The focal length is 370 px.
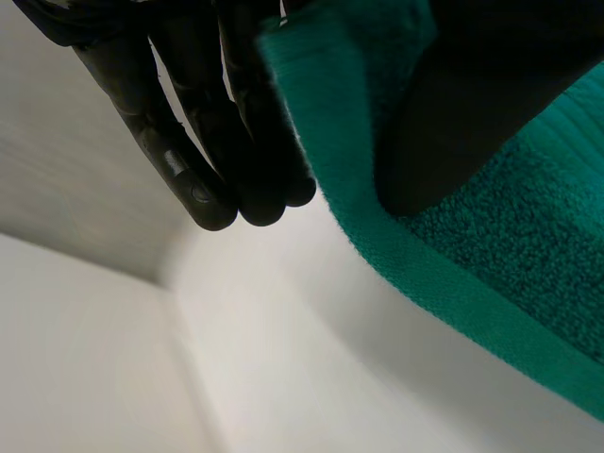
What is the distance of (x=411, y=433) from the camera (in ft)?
0.79

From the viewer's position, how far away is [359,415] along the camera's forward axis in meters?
0.27

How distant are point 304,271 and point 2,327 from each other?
0.33 m

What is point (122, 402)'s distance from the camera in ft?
1.30

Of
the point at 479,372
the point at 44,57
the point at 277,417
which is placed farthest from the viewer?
the point at 44,57

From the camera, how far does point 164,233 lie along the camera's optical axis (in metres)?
0.62

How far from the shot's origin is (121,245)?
1.954 ft

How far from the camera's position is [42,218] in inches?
20.96

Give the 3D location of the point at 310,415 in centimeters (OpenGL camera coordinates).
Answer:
(0.7, -15.3, -30.3)

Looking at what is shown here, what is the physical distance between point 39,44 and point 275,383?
490 millimetres

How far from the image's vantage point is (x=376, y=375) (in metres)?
0.28

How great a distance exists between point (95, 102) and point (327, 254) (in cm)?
39.0

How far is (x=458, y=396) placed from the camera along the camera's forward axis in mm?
229

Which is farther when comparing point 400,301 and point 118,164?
point 118,164

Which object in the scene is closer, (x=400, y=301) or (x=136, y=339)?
(x=400, y=301)

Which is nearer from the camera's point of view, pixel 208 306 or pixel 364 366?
pixel 364 366

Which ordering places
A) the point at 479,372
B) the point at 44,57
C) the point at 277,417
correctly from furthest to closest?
1. the point at 44,57
2. the point at 277,417
3. the point at 479,372

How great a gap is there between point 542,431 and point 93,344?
1.499 feet

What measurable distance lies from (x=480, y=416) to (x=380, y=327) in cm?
9.4

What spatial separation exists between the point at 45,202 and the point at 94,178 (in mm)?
73

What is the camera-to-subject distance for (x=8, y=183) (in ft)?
1.63

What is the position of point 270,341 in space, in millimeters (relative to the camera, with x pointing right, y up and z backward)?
(-34, -115, -383)

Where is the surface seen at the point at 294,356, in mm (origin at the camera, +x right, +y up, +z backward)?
(-7, -119, -348)
